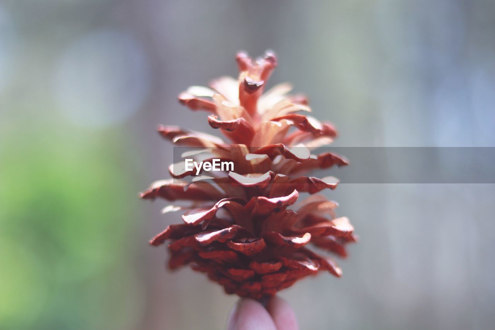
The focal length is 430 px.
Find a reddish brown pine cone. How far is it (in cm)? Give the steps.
Pixel: (256, 190)
Opposite edges: (244, 54), (260, 298)
Span in the image = √((260 − 244)² + (298 − 54)²) = 245 px
Physical span ≈ 8.0 cm
Depth = focal length × physical span ÷ span in the image = 430 × 8.0 ÷ 245 = 14.0 cm
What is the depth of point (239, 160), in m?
0.14
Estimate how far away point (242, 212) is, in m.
0.14
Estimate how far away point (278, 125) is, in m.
0.14
